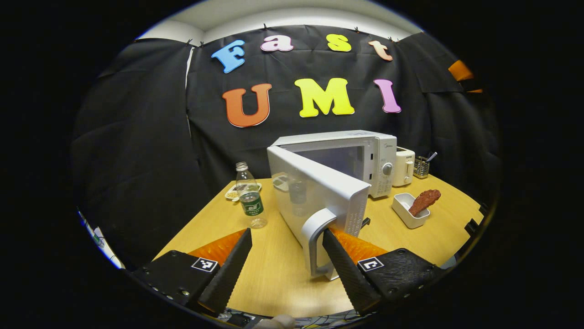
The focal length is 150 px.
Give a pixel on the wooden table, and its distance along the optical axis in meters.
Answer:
[274, 273], 0.227 meters

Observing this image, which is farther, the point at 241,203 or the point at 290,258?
the point at 241,203

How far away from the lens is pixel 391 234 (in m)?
0.276

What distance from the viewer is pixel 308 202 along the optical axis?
7.63 inches

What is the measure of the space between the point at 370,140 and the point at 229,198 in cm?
58.9

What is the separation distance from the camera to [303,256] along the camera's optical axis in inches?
10.85

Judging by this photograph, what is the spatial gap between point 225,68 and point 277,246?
1102mm

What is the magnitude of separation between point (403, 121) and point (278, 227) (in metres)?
1.070

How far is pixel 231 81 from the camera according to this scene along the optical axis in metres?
0.717

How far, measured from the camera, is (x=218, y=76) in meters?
0.694

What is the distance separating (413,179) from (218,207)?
891mm

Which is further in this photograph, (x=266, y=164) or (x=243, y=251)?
(x=266, y=164)

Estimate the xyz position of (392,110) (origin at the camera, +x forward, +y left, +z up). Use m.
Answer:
(0.741, -0.691, 0.431)

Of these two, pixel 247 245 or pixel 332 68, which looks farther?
pixel 332 68

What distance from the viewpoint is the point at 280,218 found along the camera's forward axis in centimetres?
43.3

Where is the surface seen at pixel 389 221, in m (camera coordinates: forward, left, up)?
(0.325, -0.291, -0.180)

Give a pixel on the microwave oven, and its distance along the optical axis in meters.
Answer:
(360, 160), 0.457 meters

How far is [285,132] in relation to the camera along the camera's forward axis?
0.824m

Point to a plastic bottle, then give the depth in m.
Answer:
(250, 197), 0.370 m

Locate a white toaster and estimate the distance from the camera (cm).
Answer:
(404,167), 45.4 cm

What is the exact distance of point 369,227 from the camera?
328mm
